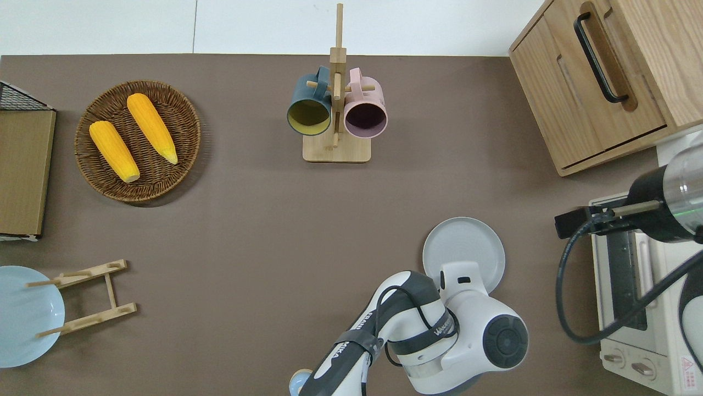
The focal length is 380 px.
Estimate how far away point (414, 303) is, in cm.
52.0
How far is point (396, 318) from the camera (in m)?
0.508
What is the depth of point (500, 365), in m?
0.492
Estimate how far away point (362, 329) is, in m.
0.488
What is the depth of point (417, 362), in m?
0.524
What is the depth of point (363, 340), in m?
0.470
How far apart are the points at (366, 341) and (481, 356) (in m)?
0.156
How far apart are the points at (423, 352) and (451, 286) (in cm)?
15.4
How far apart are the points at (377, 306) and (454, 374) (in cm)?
13.6
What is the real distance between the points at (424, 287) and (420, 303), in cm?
2.3
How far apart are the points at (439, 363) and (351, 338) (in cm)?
13.3
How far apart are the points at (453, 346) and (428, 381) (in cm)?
6.0
